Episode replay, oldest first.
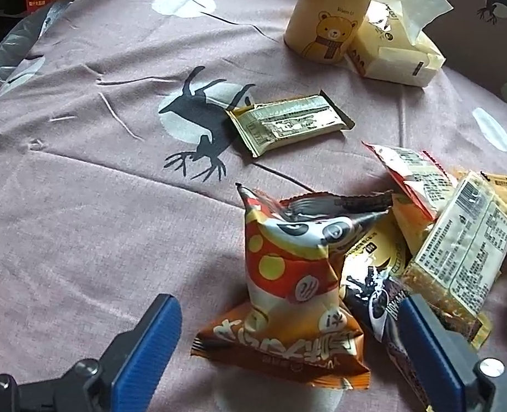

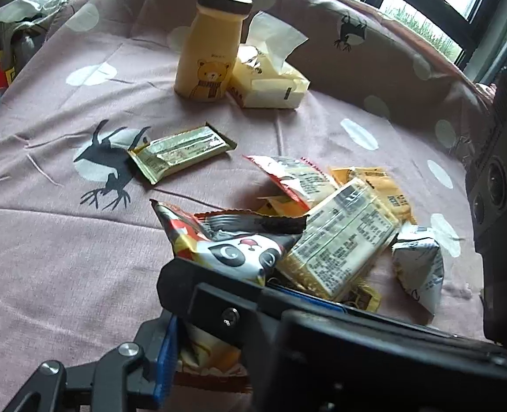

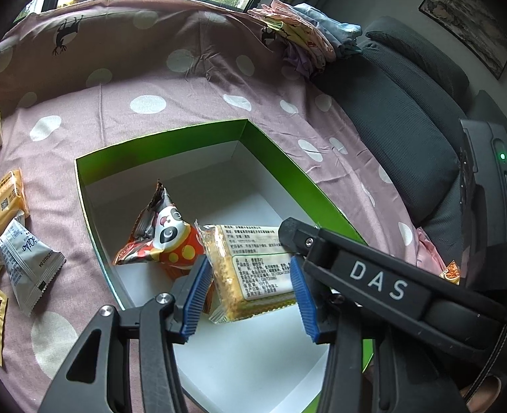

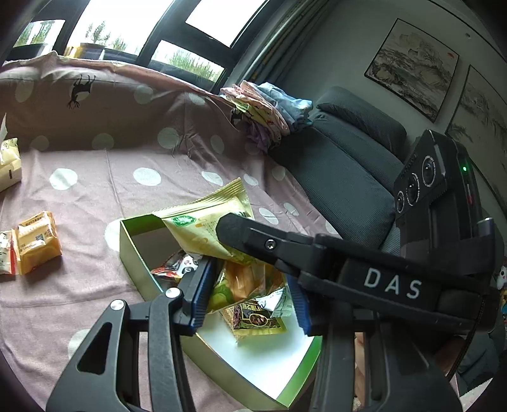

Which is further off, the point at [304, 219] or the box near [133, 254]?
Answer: The point at [304, 219]
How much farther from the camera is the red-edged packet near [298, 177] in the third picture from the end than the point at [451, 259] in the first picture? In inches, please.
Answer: 2.1 inches
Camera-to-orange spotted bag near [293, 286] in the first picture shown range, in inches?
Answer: 5.0 inches
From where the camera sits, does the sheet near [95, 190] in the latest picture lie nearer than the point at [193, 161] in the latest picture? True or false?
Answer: True
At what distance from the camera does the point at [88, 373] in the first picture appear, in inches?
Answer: 2.8 inches
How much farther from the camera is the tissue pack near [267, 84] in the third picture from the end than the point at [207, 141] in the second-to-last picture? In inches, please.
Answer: 3.5 inches
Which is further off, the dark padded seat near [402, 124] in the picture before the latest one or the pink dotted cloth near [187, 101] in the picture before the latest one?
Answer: The dark padded seat
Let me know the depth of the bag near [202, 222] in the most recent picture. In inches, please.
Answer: 4.4 inches
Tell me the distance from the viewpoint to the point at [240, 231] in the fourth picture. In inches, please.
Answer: 3.9 inches
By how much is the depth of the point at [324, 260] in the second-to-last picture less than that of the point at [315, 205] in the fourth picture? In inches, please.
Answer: 27.3 inches
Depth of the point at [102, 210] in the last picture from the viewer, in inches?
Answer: 10.0 inches
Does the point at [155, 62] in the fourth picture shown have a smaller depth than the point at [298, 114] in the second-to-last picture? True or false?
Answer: False
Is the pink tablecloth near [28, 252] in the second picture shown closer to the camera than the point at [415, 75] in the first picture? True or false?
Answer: True
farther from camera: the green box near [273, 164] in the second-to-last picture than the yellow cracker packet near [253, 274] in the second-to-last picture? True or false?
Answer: True
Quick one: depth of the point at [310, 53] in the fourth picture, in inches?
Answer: 44.0 inches
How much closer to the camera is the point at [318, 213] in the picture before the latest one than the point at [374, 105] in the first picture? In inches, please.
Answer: 3.0 inches
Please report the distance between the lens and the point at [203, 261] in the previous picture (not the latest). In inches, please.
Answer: 4.2 inches
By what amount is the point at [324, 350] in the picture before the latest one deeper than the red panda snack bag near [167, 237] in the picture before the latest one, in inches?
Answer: 1.5 inches
